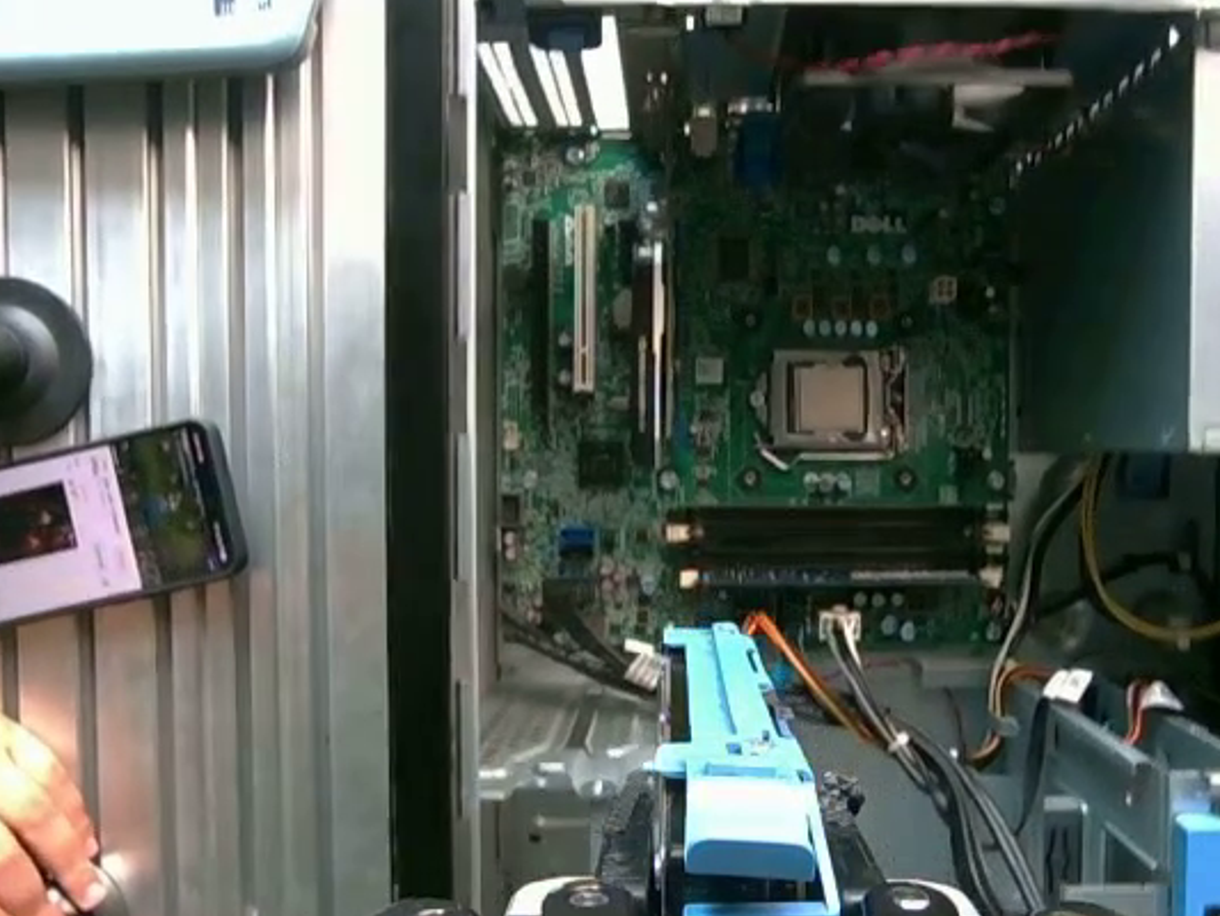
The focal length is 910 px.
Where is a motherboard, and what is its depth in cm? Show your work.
Pixel: (754, 388)
Endpoints: (499, 388), (1008, 396)
Span in pixels = √((1008 - 499)² + (396 - 388)²) = 509 px
Physical span ≈ 24.4 cm
Distance = focal length · physical span / span in pixels = 910 · 24.4 / 509 = 43.6 cm
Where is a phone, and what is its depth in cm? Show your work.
Pixel: (129, 516)
Endpoints: (62, 452), (98, 605)
Span in pixels = √((98 - 62)² + (605 - 452)²) = 157 px
Physical span ≈ 7.7 cm
Distance = focal length · physical span / span in pixels = 910 · 7.7 / 157 = 44.6 cm
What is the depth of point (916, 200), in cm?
43.3
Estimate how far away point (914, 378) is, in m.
0.434
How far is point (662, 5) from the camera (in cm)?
28.0
